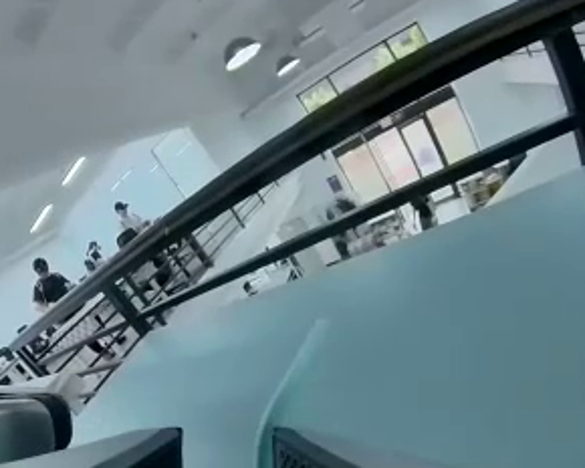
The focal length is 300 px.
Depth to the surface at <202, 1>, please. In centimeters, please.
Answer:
about 384.0 centimeters
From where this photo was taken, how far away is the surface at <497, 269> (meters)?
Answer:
about 0.388 meters
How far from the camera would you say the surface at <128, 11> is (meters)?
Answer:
about 3.114 meters
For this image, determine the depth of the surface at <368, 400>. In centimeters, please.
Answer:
about 30.5 centimeters
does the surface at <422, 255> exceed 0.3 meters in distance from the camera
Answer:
yes
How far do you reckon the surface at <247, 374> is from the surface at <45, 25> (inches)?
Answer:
about 160.7 inches
